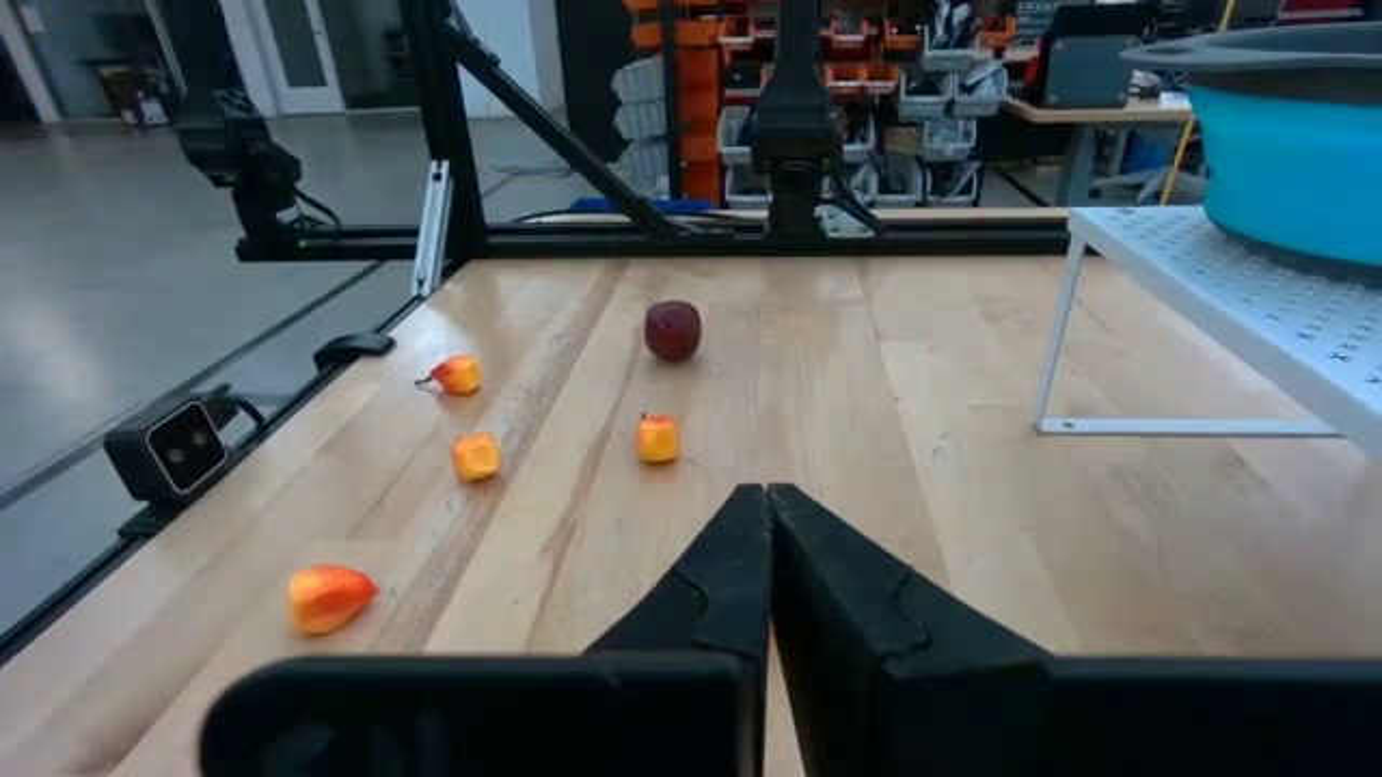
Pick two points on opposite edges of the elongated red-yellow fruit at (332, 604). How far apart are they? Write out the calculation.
Physical size: about 2.8 cm
Opposite edges: (332, 566), (332, 629)
Size in pixels = 629 - 566 = 63 px
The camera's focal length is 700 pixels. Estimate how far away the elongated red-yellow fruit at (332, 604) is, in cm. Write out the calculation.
Distance = focal length * physical size / size in pixels = 700 * 2.8 / 63 = 31.1 cm
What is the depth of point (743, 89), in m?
2.452
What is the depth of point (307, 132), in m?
5.131
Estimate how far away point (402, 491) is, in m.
0.407
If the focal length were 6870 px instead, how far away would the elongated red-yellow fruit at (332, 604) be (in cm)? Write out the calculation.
Distance = focal length * physical size / size in pixels = 6870 * 2.8 / 63 = 305.3 cm
